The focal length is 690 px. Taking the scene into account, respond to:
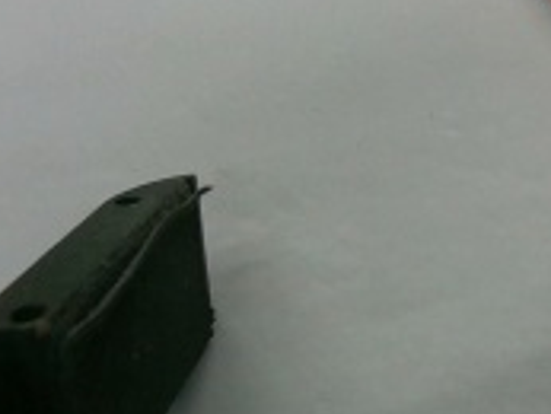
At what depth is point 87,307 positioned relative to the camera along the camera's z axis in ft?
0.220

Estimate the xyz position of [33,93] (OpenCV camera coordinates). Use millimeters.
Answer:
(-41, -20, 129)

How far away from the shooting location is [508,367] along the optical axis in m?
0.094

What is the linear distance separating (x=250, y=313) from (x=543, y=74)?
63mm

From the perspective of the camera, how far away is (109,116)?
12.5 cm

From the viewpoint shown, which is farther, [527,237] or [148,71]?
[148,71]

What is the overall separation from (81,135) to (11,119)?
0.013 metres

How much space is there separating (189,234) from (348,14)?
0.060m

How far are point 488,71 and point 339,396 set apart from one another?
0.060 metres

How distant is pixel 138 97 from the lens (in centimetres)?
12.6

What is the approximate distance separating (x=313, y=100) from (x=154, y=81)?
2.9 cm

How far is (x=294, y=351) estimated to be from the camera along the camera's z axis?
0.333ft

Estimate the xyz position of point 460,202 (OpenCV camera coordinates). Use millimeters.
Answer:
(29, -1, 106)

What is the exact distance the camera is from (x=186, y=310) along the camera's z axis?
0.282 ft

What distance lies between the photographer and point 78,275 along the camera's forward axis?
0.069m

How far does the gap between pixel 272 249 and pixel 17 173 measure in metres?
0.045

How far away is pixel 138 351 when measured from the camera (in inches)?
2.98

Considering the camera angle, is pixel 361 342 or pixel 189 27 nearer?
pixel 361 342

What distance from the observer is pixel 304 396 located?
0.324 ft

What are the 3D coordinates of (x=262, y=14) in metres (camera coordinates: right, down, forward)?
(-0.002, -0.036, 0.129)

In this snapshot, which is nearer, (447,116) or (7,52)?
(447,116)
